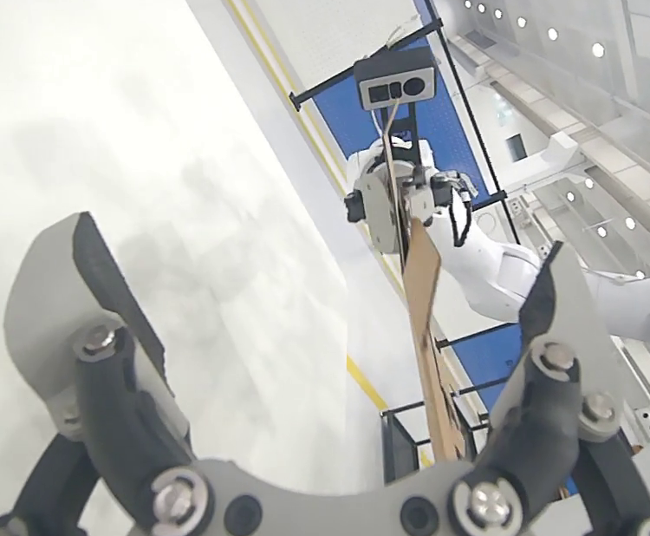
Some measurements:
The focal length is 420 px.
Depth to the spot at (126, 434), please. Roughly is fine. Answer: ~7 cm
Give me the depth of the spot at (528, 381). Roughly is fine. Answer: ~8 cm
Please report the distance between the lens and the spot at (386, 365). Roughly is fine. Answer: ~278 cm
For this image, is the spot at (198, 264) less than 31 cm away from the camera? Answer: No
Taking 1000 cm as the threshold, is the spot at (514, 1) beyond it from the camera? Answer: No
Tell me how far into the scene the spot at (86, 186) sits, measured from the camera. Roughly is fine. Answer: ~30 cm
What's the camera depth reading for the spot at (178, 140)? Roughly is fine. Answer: ~43 cm
